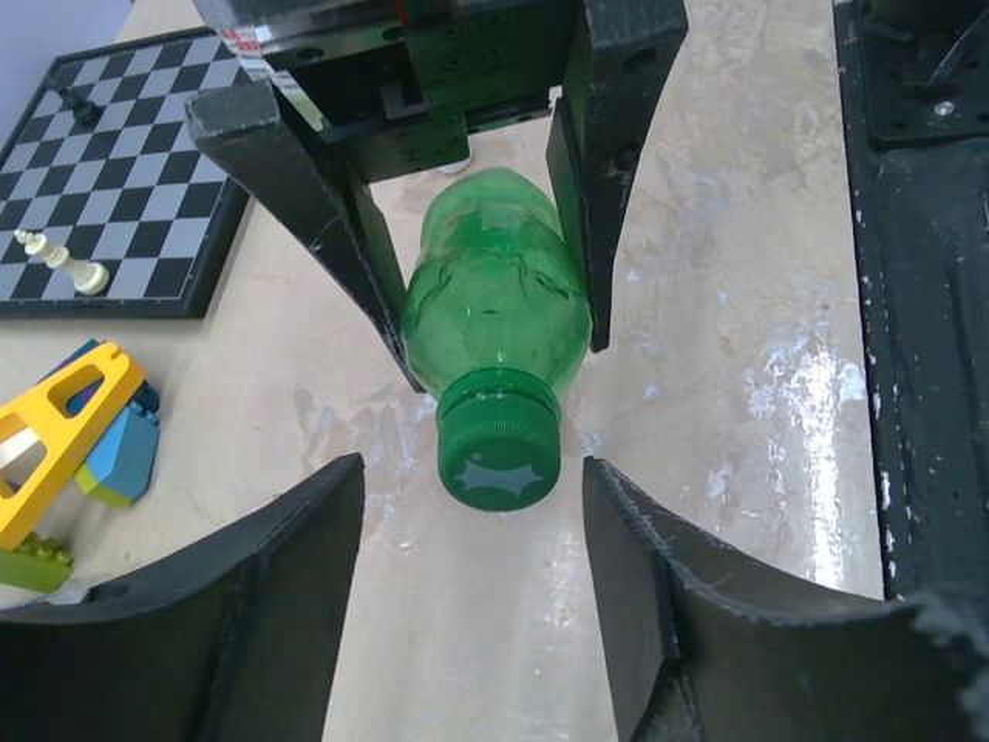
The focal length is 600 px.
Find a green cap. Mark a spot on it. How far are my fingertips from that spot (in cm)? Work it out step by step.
Where the fingertips would meet: at (470, 475), depth ≈ 14.8 cm
Green cap: at (498, 449), depth ≈ 13.7 cm
Forward = object depth − fingertip depth = 13.7 − 14.8 = -1.1 cm
Right of the fingertips ≈ 0.7 cm
Down from the fingertips ≈ -0.8 cm
Total distance = √(forward² + right² + down²) = √((-1.1)² + 0.7² + (-0.8)²) = 1.5 cm
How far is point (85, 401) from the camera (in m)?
0.40
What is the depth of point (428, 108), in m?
0.17
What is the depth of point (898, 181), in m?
0.34
